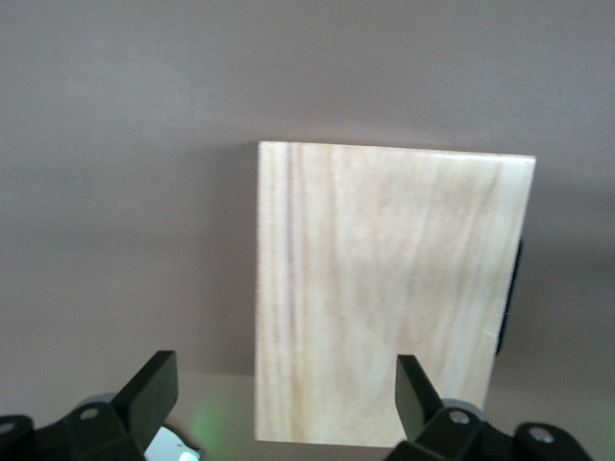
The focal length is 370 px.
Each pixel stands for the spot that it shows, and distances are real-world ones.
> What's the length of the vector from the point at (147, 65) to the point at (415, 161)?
41.4cm.
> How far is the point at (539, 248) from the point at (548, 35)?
30.9cm.
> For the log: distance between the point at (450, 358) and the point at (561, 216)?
33.5cm.
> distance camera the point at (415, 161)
34.8cm.
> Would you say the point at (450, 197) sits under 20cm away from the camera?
No.
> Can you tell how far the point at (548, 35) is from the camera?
50.9cm.
